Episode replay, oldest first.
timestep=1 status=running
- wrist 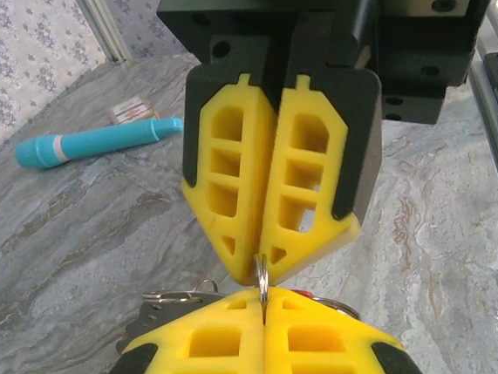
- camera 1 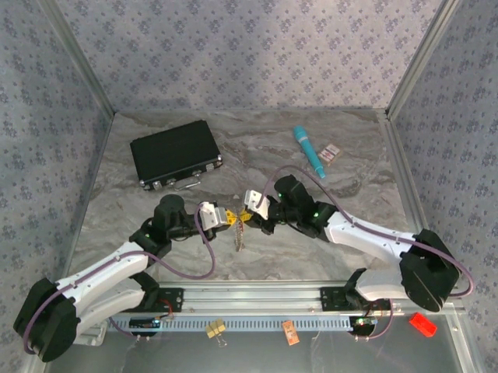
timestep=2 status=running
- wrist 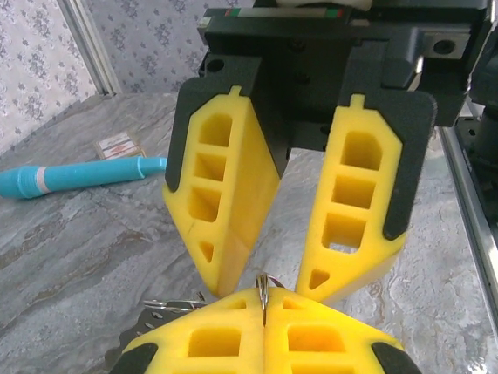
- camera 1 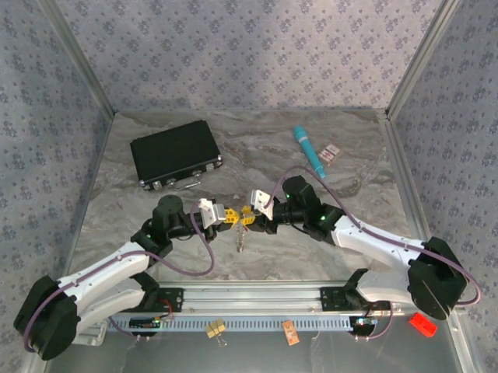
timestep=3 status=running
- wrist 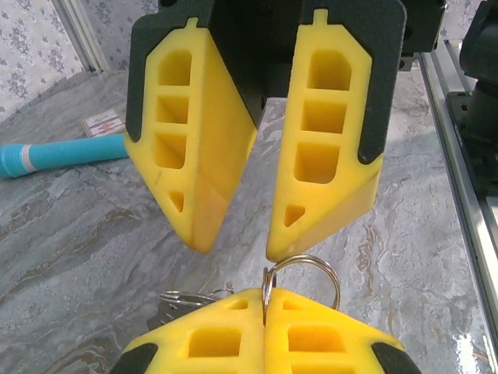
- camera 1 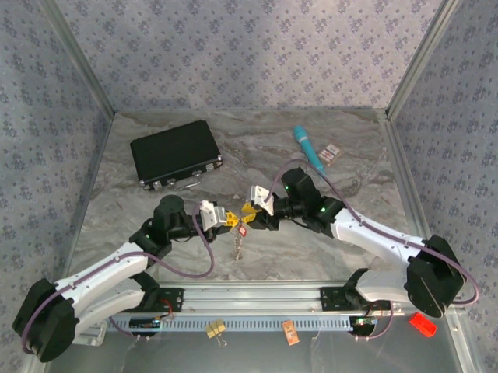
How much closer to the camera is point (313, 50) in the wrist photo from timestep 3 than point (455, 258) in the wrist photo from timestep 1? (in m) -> 0.175
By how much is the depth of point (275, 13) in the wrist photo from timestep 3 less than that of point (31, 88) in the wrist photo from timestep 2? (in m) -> 0.570
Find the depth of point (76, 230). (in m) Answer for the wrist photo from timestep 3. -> 0.385
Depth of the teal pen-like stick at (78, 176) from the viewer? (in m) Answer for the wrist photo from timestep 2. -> 0.471
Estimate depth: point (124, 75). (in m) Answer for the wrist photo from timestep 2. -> 0.847
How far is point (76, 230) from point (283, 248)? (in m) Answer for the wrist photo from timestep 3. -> 0.360
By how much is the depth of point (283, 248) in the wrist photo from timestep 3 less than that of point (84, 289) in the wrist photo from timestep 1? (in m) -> 0.239
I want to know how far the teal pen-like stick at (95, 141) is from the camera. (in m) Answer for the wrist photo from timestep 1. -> 0.469
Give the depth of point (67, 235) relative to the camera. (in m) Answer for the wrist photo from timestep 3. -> 0.382
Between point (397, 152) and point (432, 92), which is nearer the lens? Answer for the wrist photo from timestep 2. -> point (397, 152)
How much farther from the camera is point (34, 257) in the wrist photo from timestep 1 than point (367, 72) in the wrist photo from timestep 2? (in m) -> 0.279
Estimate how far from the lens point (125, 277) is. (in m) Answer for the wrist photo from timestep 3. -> 0.327
